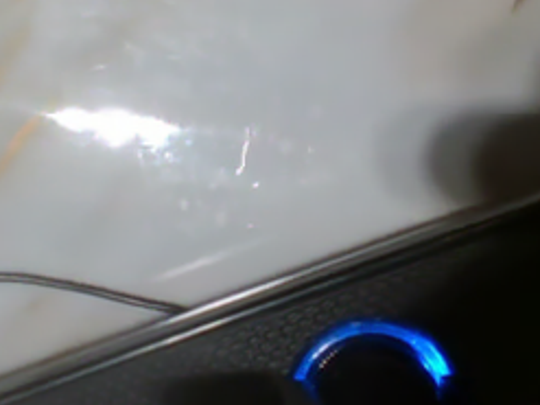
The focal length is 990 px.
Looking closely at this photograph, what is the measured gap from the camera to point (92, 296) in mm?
274

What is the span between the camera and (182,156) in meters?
0.27

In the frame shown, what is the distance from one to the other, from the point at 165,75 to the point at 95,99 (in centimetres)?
2.1

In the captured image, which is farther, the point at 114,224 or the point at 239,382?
the point at 114,224

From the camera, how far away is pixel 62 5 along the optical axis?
0.881ft

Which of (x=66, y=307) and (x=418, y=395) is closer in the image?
(x=418, y=395)

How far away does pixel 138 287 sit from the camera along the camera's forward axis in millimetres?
274

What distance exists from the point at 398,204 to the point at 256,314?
7.6 cm

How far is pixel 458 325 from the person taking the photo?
0.21 m

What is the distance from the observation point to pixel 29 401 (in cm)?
21.0

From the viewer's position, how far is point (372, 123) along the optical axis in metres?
0.27

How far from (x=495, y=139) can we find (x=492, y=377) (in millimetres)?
79

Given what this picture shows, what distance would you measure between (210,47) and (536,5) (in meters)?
0.09

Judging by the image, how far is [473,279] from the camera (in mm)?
212

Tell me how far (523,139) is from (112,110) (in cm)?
11.2

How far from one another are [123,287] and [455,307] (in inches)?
4.00

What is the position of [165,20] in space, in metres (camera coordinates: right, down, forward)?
(-0.029, -0.050, 0.269)

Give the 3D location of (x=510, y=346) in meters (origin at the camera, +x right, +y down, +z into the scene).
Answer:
(0.051, 0.031, 0.214)

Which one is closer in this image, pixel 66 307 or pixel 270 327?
pixel 270 327

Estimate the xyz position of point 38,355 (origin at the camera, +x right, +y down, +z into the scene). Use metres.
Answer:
(-0.065, 0.043, 0.276)

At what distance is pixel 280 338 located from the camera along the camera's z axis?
0.21m
